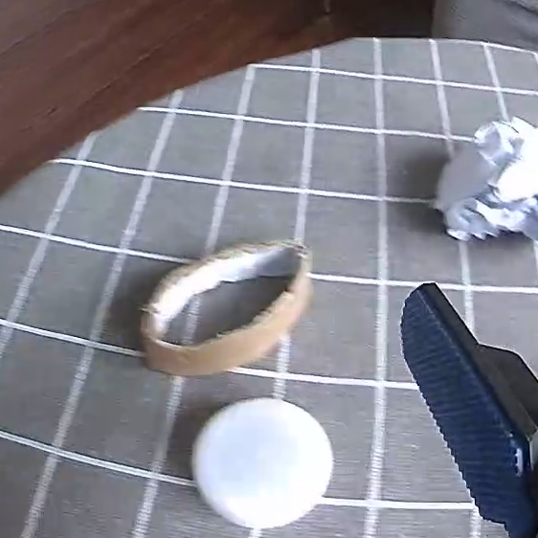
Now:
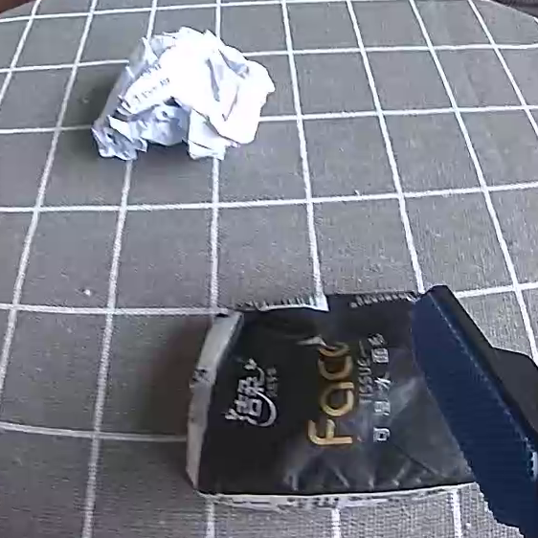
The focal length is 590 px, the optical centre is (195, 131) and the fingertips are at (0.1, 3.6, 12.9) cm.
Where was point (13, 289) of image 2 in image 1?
[375, 365]
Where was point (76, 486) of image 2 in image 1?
out of view
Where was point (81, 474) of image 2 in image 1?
out of view
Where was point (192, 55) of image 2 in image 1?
out of view
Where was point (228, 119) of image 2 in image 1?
out of view
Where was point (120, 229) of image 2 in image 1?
[468, 308]
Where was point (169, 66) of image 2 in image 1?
[527, 160]
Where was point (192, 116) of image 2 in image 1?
out of view
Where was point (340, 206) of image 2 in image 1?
out of view
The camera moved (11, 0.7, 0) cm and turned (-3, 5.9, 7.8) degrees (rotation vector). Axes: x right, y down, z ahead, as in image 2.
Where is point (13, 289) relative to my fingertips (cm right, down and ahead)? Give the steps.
In image 1: (375, 365)
Lens distortion: too large to triangulate
Estimated depth ≈ 18.5 cm
Right of the camera ≈ -6.1 cm
Down from the camera ≈ 5.3 cm
From the fingertips = (right, down, depth) − fingertips = (-6.1, 5.3, 18.5) − (0.1, 3.6, 12.9) = (-6.2, 1.7, 5.6) cm
Between the fingers? no
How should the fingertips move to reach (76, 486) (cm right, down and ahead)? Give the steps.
In image 1: out of view, so can't triangulate
Estimated depth ≈ 13.7 cm
Right of the camera ≈ -3.3 cm
Down from the camera ≈ 9.7 cm
From the fingertips = (right, down, depth) − fingertips = (-3.3, 9.7, 13.7) − (0.1, 3.6, 12.9) = (-3.4, 6.1, 0.8) cm
Between the fingers? no
